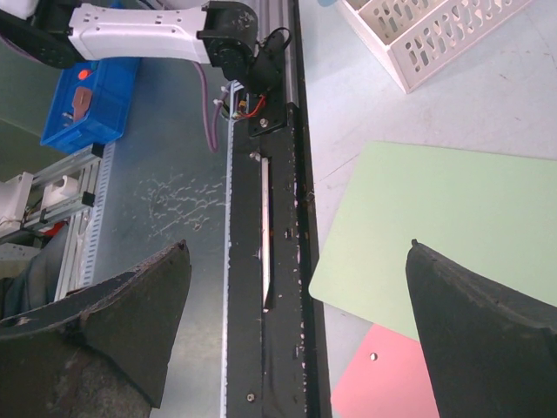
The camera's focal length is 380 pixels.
How far away does the spot at pixel column 295, row 315 sit from the point where this was shot (cm)? Just the number. 47.3
How far away does the spot at pixel column 116, row 168 sit from the point where this was shot (cm)? Just the number. 82.5
How far away does the spot at pixel column 446, row 380 sit from the point where this was shot (cm)? Just the number. 10.5
How far away does the spot at pixel column 538, row 89 sit from the point where this was shot (cm)? Just the number. 39.3
